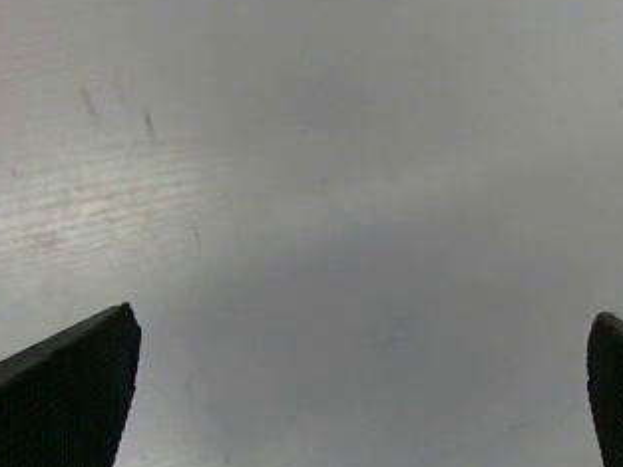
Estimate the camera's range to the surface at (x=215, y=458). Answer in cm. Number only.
37.0
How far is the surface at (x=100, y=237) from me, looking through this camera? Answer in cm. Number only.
36.4
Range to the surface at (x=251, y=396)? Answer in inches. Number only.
14.6
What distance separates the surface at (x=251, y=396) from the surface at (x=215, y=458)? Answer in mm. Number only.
33
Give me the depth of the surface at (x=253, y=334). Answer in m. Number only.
0.372
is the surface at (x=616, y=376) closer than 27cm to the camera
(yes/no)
yes
